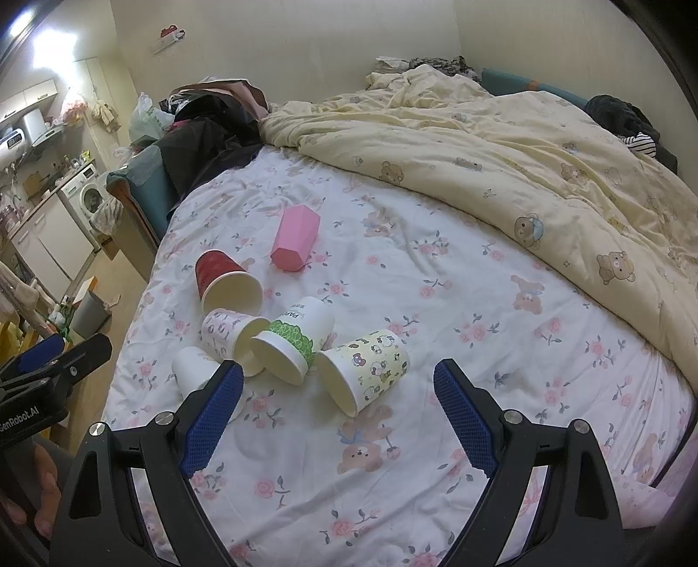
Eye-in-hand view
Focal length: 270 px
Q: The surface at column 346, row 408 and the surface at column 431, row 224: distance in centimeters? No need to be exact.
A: 31 centimetres
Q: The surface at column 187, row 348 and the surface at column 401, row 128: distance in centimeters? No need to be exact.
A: 61 centimetres
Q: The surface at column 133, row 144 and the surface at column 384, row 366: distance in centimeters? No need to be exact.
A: 108 centimetres
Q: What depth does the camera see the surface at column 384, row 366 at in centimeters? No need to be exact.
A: 23 centimetres
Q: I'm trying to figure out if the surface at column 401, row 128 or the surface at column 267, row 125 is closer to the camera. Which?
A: the surface at column 401, row 128
